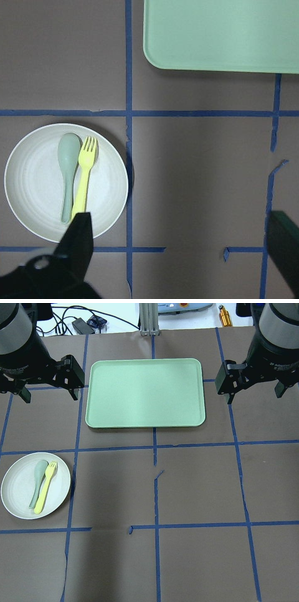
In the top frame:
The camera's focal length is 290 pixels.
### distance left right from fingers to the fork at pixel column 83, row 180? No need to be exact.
138mm left

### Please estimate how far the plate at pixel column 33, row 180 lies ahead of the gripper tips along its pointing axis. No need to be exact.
314mm

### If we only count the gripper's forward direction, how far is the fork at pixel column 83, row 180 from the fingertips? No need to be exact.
301mm

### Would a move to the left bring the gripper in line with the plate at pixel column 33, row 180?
yes

